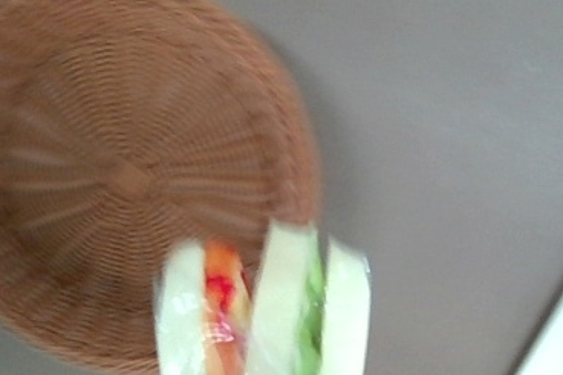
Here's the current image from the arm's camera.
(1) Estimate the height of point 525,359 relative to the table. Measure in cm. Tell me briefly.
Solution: Measured up from the table, point 525,359 is at 0.0 cm.
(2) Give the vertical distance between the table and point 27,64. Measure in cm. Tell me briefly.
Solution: Point 27,64 is 1.9 cm above the table.
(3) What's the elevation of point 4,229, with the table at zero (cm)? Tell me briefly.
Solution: Measured up from the table, point 4,229 is at 1.9 cm.
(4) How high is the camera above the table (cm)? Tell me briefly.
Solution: The lens's height over the table is 46.7 cm.
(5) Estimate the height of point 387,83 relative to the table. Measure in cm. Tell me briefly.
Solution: Relative to the table, the height of point 387,83 is 0.0 cm.
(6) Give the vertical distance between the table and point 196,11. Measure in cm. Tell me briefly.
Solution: Relative to the table, the height of point 196,11 is 5.4 cm.
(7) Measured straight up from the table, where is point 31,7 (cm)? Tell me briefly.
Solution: Point 31,7 is 4.9 cm above the table.
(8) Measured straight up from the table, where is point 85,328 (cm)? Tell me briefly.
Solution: Measured up from the table, point 85,328 is at 3.4 cm.
